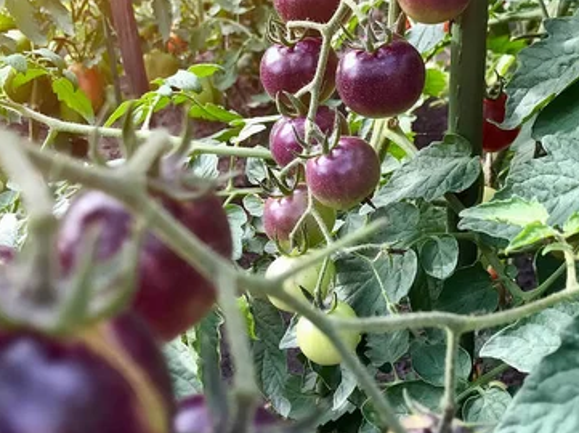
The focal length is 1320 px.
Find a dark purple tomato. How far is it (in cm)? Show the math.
Position in the image: (157, 262)
Endpoints: (68, 209), (215, 291)
Size in the image = √((215 - 68)² + (291 - 209)²) = 168 px
Actual size ≈ 3.0 cm
Depth = focal length · actual size / size in the image = 1320 · 3.0 / 168 = 23.6 cm
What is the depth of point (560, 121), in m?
0.449
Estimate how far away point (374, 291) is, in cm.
48.0
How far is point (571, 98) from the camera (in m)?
0.451
